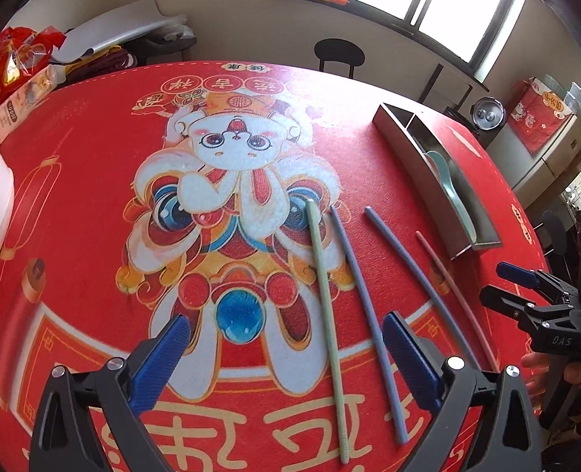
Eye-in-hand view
From the lens, point (467, 168) is about 39.7 cm away.
The segment joining point (175, 130) and point (192, 425) has a length of 30.0 cm.
Of point (130, 117) and point (297, 366), the lower depth value goes to point (297, 366).
The estimated depth of point (105, 193) from the camera is 18.3 cm.
The image puts point (183, 419) at a depth of 10.9 cm.
